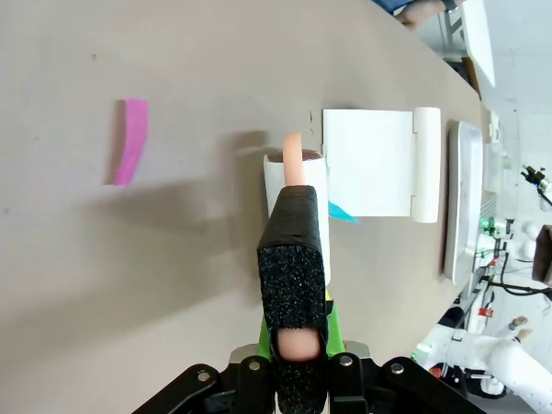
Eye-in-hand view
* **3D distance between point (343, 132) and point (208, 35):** 6.0 in.
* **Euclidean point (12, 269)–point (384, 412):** 7.3 in.
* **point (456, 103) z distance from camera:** 25.6 in.
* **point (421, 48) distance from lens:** 18.9 in.
